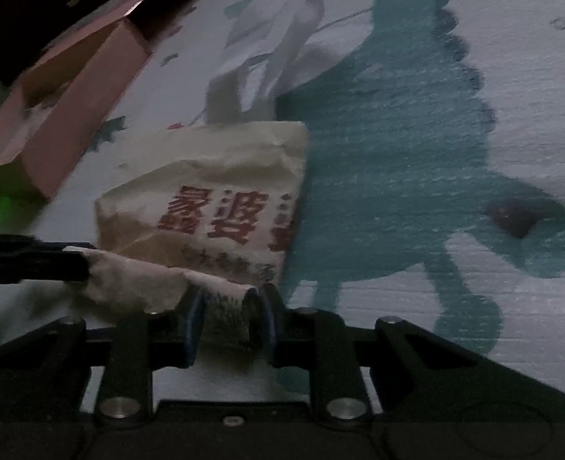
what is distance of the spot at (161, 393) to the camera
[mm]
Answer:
173 mm
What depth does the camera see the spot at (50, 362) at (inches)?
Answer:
2.6 in
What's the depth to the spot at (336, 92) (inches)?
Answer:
9.2 in
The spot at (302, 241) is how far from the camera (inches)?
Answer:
7.4 in
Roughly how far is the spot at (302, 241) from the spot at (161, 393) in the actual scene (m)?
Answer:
0.104 m
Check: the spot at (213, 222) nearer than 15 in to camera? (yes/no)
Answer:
Yes
